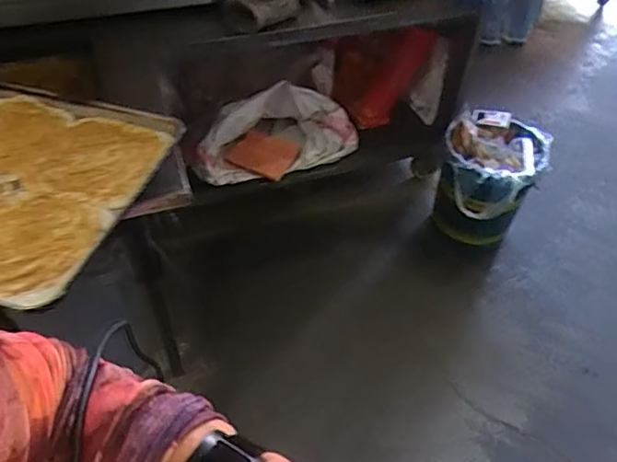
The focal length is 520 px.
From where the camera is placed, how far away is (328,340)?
1588 millimetres

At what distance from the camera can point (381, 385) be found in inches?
58.30

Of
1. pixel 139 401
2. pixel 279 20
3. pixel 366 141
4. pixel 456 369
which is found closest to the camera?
pixel 139 401

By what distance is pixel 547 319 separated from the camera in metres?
1.584

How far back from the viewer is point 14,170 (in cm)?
79.8

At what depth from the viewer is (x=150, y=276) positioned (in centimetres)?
159.9

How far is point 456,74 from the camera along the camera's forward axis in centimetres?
182.7

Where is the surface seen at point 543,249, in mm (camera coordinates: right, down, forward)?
(812, 65, 1780)

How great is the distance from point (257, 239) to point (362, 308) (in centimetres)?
42.4

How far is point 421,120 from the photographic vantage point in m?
2.006

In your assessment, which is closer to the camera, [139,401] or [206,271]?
[139,401]

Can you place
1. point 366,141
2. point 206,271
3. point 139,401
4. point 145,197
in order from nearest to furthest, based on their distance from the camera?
point 139,401
point 145,197
point 206,271
point 366,141

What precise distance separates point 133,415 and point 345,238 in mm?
1546

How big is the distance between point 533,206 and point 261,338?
1127 mm

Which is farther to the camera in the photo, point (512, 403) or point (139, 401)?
point (512, 403)

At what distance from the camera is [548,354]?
1.475m

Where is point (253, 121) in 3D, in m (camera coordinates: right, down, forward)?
(-0.182, -0.365, 1.708)

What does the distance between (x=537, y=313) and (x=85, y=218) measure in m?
1.370

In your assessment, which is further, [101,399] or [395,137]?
[395,137]

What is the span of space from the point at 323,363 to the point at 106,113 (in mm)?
964

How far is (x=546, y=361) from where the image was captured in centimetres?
145.7

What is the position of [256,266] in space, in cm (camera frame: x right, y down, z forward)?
(-17.2, 11.7, 170.6)

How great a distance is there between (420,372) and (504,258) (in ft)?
1.734
